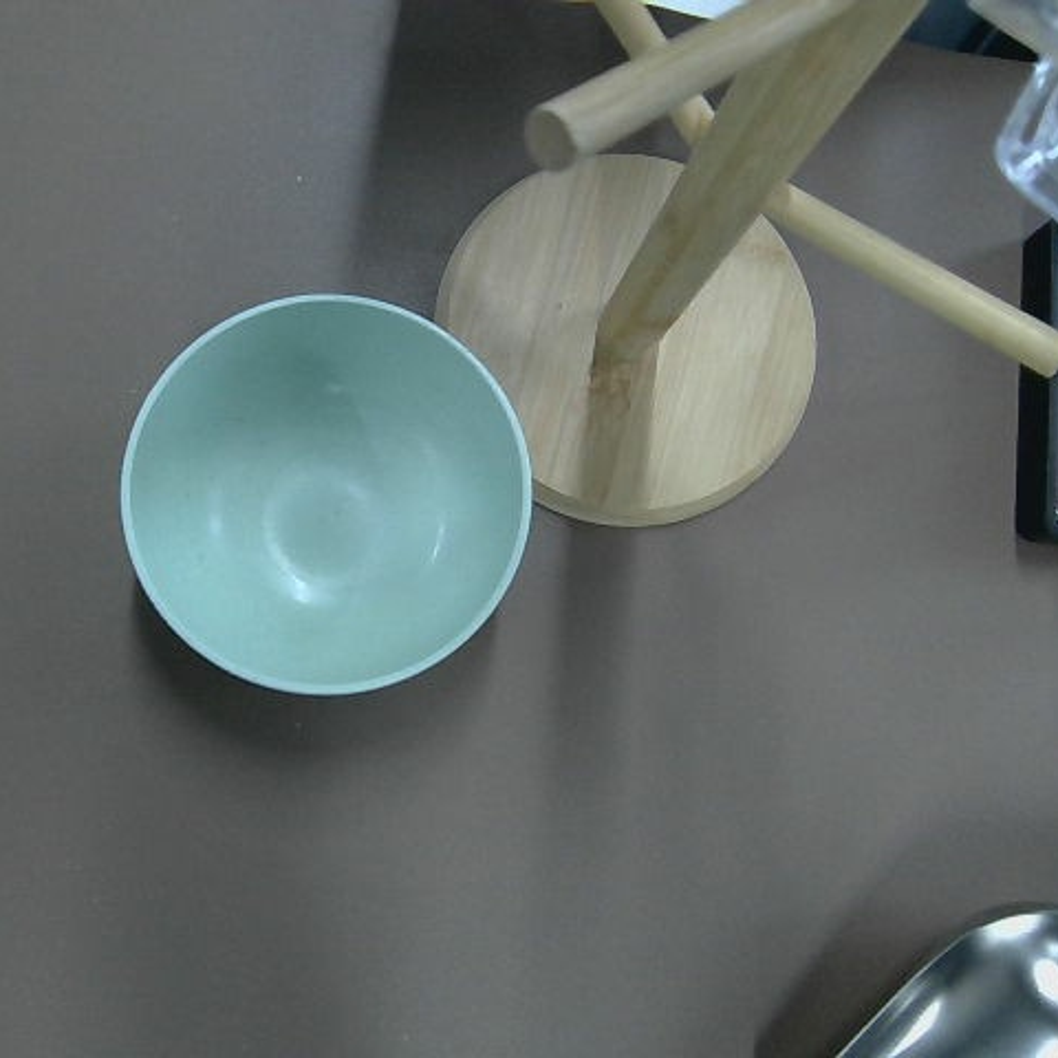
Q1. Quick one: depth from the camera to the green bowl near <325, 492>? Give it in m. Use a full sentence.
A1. Looking through the camera, the green bowl near <325, 492> is about 0.381 m away.

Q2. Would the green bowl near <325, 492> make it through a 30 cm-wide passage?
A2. yes

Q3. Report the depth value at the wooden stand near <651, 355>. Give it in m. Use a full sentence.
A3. The depth of the wooden stand near <651, 355> is 0.394 m.

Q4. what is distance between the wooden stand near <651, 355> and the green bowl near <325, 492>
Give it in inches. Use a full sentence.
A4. The segment joining the wooden stand near <651, 355> and the green bowl near <325, 492> has a length of 5.4 in.

